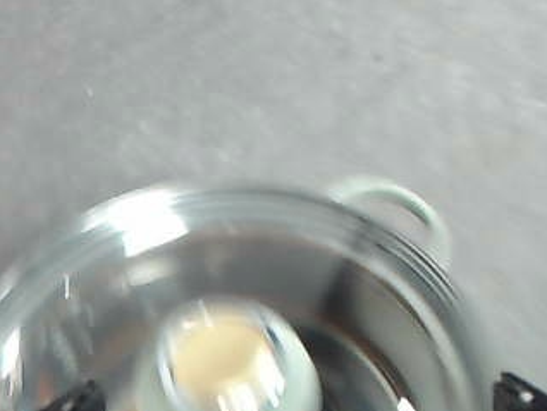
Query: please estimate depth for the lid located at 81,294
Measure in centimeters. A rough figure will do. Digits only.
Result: 36
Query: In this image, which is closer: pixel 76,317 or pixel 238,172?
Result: pixel 76,317
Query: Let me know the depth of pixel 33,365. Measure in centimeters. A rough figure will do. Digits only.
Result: 35
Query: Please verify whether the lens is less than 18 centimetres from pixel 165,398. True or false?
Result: False
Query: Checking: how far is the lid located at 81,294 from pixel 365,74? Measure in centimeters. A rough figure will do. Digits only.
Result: 34
